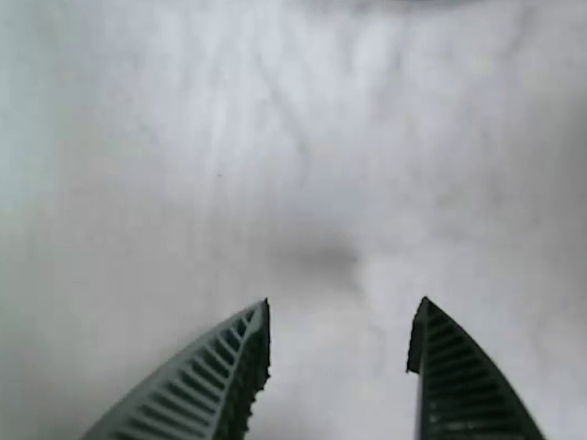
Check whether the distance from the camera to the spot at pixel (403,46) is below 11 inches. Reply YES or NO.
YES.
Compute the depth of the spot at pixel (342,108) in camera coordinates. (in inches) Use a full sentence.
Along the camera's viewing axis, the spot at pixel (342,108) is 5.3 inches out.
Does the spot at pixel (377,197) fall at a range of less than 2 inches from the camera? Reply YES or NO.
NO.
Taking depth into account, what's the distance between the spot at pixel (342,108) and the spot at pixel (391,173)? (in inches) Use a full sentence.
The real-world distance between the spot at pixel (342,108) and the spot at pixel (391,173) is approximately 0.9 inches.
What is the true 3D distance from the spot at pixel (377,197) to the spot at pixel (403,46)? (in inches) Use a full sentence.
The actual distance between the spot at pixel (377,197) and the spot at pixel (403,46) is close to 1.6 inches.
